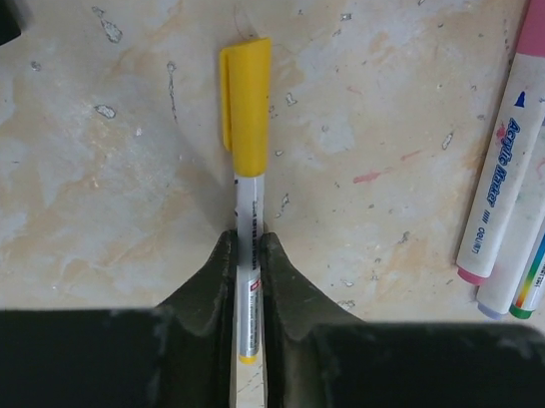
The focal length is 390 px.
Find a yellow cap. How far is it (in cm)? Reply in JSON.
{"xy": [246, 62], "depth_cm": 10.8}
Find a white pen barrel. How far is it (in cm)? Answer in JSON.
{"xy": [250, 188], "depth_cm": 13.1}
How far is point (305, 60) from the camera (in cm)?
11.8
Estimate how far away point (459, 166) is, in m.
0.142
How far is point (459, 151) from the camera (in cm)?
13.9
